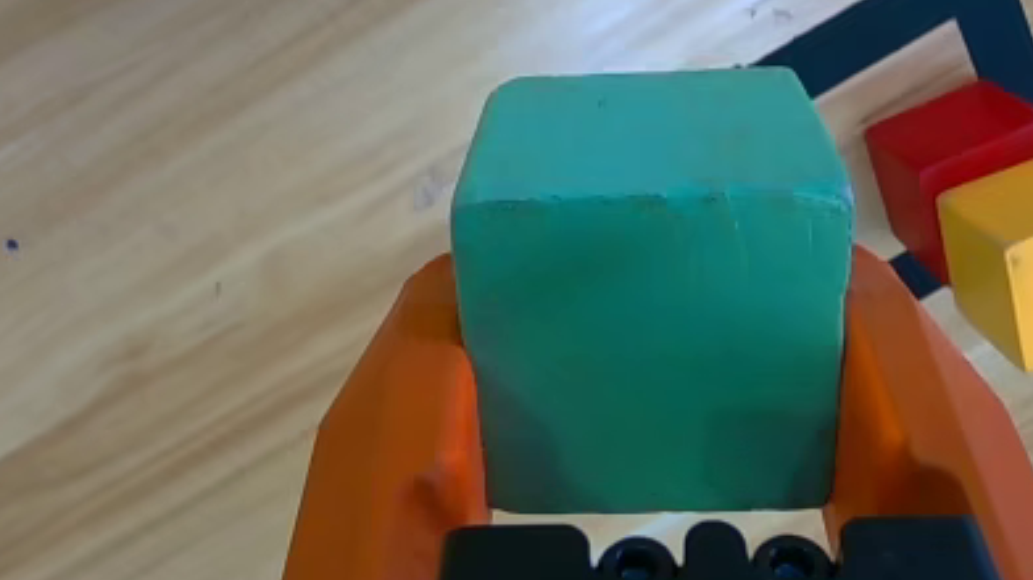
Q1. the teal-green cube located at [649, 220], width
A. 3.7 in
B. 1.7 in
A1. B

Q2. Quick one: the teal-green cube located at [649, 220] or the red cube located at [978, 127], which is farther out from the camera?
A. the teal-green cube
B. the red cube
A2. B

